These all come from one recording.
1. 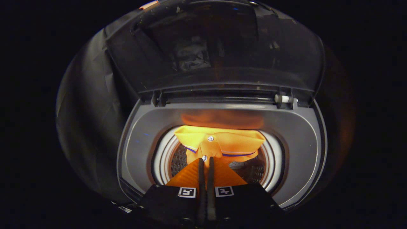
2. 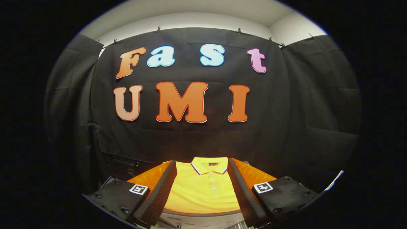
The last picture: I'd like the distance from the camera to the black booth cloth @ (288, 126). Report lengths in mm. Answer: 890
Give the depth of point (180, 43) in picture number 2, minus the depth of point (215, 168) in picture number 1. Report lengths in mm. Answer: 670
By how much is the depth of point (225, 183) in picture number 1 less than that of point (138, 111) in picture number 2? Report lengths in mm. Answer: 681
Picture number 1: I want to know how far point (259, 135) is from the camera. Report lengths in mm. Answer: 166
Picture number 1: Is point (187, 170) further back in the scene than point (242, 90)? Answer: No.
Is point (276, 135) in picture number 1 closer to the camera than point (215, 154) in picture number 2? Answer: Yes.
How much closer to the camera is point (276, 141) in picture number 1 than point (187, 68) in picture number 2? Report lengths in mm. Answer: 633
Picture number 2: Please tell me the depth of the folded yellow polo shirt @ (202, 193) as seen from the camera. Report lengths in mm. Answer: 256
